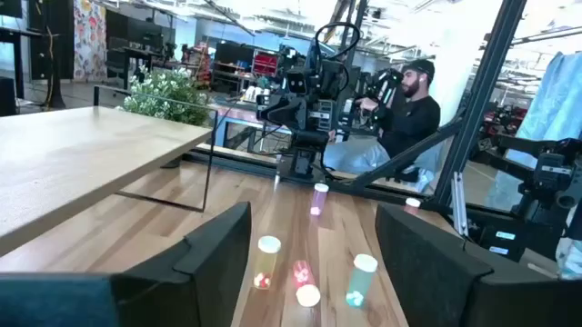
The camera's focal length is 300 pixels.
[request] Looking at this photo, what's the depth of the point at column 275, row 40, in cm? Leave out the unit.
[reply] 437.1
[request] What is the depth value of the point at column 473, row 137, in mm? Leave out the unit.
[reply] 668
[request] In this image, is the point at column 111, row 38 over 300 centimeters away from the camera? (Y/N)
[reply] Y.
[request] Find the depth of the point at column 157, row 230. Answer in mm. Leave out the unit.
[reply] 434
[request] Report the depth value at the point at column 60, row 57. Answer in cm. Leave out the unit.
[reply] 418.2
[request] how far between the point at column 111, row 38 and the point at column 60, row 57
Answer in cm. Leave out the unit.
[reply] 75.1
